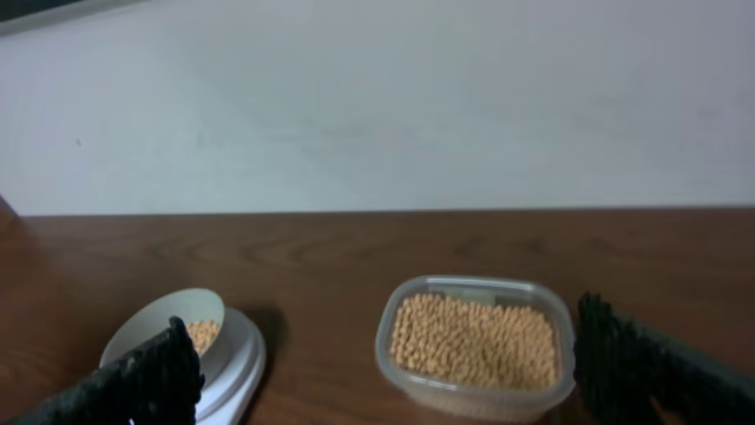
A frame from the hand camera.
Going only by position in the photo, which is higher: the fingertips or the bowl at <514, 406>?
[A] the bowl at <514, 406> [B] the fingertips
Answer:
B
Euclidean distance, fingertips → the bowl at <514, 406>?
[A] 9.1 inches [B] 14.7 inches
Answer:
A
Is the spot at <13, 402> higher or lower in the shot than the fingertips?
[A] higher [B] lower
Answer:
B
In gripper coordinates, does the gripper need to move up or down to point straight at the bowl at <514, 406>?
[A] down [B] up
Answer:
A
